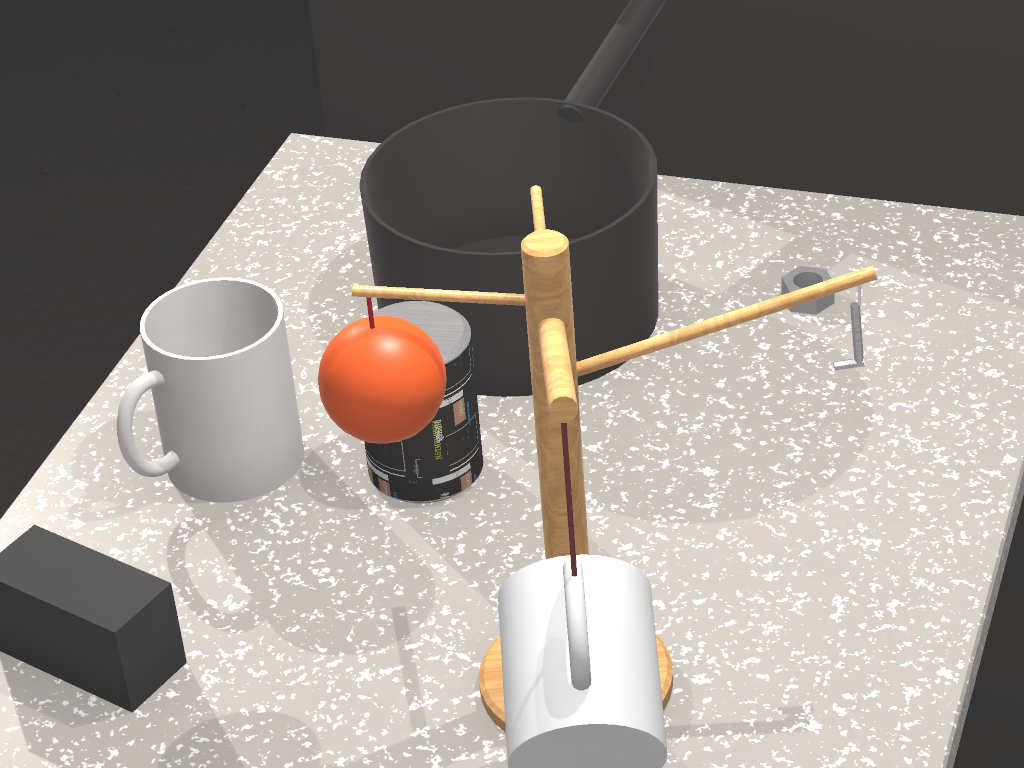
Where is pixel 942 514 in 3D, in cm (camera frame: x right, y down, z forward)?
(26.4, 8.0, 153.2)

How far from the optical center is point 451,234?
1795 mm

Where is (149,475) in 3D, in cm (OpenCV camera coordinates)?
(-22.8, 5.8, 157.0)

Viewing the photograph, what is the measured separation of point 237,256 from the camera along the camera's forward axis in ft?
5.973

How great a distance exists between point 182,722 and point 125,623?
0.227 ft

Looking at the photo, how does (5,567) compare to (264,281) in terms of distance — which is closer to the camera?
(5,567)

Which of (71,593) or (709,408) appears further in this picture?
(709,408)

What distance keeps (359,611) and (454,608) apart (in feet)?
0.188

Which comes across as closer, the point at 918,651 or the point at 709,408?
the point at 918,651

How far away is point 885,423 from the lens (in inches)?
63.33

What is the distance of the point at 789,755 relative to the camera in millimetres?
1375

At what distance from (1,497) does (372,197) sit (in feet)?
4.944

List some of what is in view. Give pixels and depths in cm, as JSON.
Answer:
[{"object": "block", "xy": [88, 618], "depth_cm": 141.3}]

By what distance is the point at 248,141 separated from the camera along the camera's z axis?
374.2cm

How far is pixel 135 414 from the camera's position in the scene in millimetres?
1672

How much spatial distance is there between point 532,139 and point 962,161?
34.7 centimetres

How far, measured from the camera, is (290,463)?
159.9 centimetres

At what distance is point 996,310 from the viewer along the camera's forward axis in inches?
66.97
